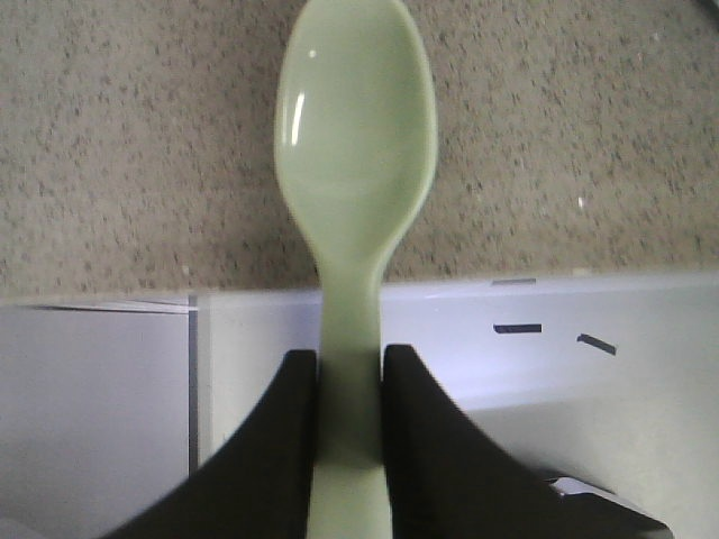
spoon in frame ... Y
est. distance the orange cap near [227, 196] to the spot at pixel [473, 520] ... not in the image
